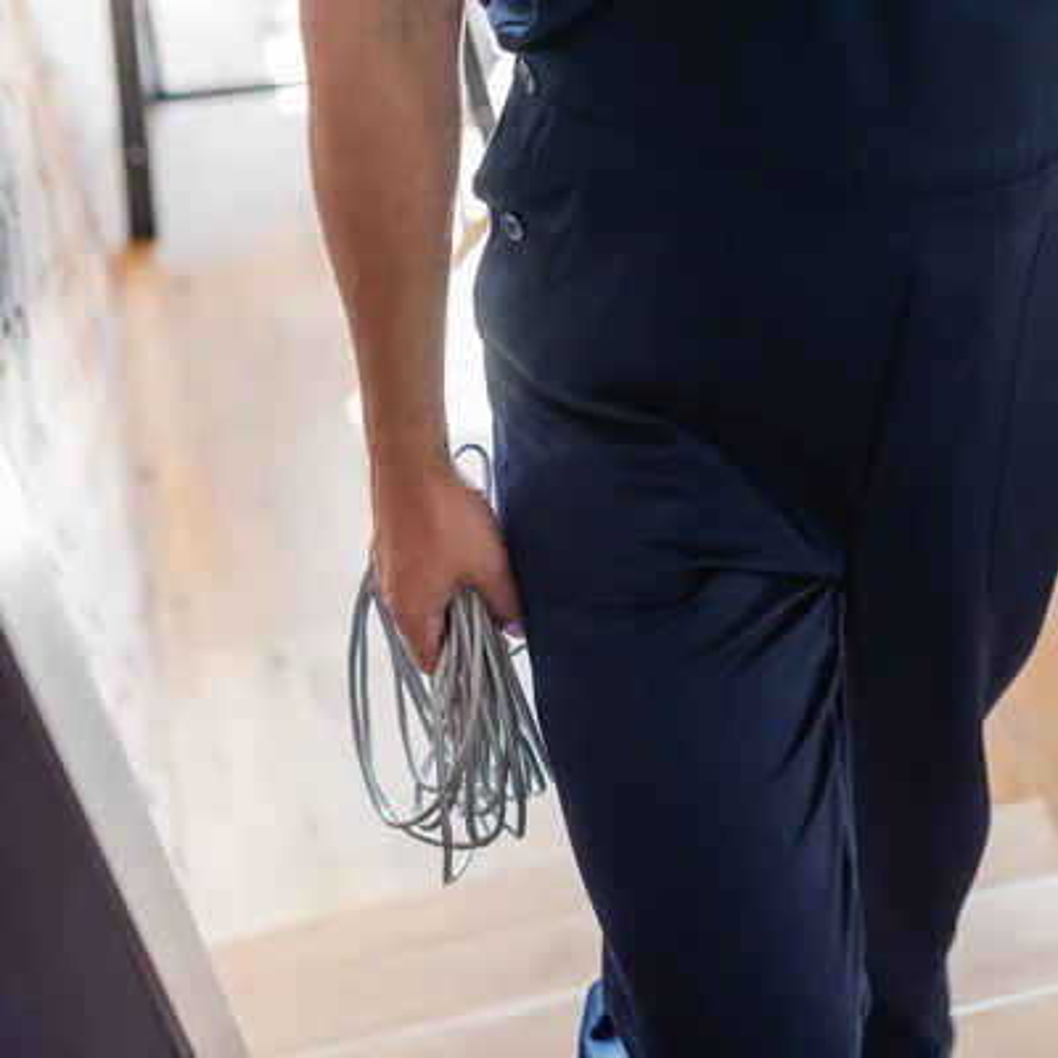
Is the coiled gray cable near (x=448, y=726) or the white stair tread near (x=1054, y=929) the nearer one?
the coiled gray cable

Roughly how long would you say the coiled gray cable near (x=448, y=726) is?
about 27 cm

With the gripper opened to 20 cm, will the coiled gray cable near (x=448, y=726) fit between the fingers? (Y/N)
Y

